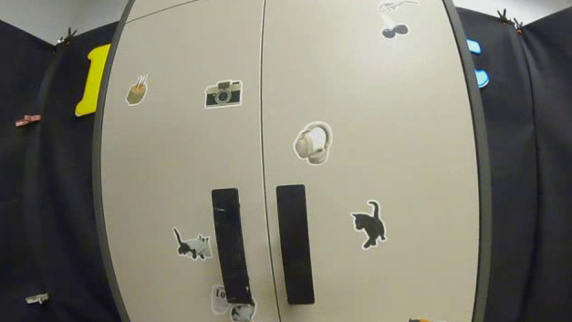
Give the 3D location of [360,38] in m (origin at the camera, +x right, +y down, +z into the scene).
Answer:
(0.086, -0.177, 0.330)

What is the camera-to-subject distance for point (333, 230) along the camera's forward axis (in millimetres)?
313

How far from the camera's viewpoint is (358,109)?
32.1 centimetres

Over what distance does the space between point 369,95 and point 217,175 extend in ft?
0.68

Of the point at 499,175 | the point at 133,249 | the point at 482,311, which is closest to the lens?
the point at 482,311

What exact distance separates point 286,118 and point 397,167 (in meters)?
0.14

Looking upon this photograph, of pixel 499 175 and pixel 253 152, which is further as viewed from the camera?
pixel 499 175

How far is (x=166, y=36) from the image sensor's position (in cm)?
38.2

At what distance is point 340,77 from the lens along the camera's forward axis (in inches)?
12.94

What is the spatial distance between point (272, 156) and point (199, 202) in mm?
112

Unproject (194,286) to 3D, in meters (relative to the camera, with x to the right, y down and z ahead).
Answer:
(-0.129, 0.183, 0.343)

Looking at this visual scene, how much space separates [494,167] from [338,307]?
725mm

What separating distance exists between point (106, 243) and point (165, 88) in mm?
272

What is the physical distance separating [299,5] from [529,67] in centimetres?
93.3

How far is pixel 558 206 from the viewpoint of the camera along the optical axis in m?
0.60

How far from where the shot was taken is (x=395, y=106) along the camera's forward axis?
31.3 cm

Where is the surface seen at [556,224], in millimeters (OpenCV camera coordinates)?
(830, 198, 593)

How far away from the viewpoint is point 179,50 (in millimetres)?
376

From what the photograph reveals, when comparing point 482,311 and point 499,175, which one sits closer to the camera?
point 482,311

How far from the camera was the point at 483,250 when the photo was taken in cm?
27.4

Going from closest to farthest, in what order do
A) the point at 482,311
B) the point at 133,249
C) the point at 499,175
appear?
1. the point at 482,311
2. the point at 133,249
3. the point at 499,175

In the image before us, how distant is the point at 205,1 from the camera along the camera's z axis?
0.38 meters

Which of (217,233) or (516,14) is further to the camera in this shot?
(516,14)
